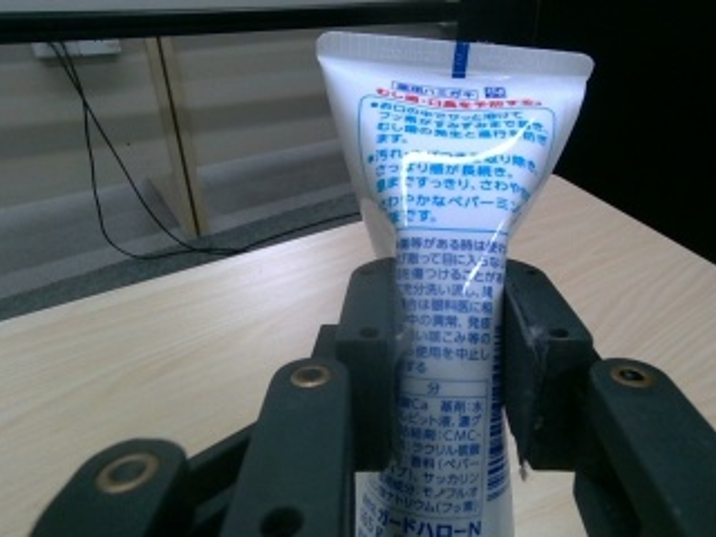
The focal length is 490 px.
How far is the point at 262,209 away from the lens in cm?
174.4

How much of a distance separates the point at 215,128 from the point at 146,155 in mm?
205

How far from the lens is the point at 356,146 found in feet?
0.35

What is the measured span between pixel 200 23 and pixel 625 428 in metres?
1.00

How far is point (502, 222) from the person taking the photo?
93 mm

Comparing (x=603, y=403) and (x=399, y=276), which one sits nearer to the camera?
(x=603, y=403)

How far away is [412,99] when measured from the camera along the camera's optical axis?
10.6 cm

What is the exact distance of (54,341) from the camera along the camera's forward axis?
38.8cm

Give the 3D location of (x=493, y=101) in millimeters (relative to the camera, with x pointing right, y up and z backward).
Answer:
(30, 36, -103)

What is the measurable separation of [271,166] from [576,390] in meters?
1.70

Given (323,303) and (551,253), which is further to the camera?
(551,253)

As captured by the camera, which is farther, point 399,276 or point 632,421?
point 399,276

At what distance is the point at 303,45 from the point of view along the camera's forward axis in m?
1.44

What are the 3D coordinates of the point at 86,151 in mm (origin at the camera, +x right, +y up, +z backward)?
(-679, 295, -1266)

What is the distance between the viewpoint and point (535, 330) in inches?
3.04

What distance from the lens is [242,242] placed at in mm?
1583

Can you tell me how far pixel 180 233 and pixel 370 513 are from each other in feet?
5.18
